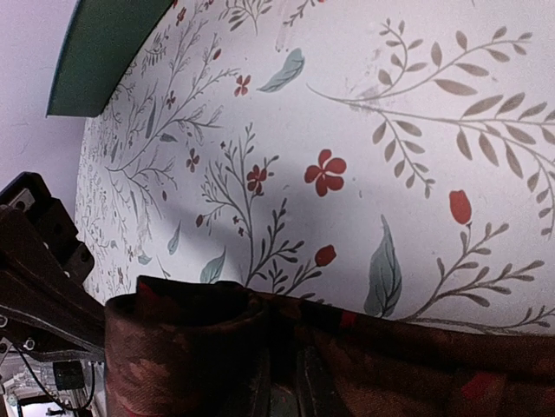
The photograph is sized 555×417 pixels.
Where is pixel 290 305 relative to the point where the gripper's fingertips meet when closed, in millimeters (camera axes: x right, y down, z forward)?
(3, -15, 15)

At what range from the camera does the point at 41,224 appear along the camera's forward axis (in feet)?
0.40

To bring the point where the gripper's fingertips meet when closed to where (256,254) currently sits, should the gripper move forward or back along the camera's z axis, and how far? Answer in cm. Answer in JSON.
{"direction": "forward", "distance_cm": 3.4}

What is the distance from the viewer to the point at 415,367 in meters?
0.07

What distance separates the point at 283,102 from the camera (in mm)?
118

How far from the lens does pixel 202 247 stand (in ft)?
0.52

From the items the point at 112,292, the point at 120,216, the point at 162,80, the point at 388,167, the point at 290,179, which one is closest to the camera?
the point at 388,167

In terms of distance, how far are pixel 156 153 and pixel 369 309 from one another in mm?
183

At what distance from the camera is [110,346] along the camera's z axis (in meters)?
0.07

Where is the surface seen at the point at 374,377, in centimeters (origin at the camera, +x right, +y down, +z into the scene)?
(3.0, 5.4, 8.0)

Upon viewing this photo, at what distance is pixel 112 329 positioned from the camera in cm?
6.6

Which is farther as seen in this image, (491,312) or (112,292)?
(112,292)

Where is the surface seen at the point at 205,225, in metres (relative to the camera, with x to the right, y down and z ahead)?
(-0.040, 0.010, 0.156)

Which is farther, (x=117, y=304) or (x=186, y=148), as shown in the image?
(x=186, y=148)

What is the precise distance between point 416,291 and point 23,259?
5.41 inches

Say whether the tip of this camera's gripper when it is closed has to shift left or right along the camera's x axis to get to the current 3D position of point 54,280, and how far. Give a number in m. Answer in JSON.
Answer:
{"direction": "left", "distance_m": 0.082}

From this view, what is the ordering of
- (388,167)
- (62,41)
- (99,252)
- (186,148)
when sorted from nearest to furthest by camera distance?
(388,167) < (186,148) < (99,252) < (62,41)

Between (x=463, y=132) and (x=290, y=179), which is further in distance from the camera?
(x=290, y=179)

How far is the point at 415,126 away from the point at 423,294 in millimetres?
50

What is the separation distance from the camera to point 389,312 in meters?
0.09

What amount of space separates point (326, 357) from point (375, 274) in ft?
0.11

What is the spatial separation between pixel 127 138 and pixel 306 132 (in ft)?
0.73

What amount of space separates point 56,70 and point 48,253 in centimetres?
27.1

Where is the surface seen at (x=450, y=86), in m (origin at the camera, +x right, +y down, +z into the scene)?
(0.051, -0.035, 0.072)

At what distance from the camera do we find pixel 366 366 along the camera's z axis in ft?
0.27

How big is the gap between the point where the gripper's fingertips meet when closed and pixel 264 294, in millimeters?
32

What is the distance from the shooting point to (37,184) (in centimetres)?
12.0
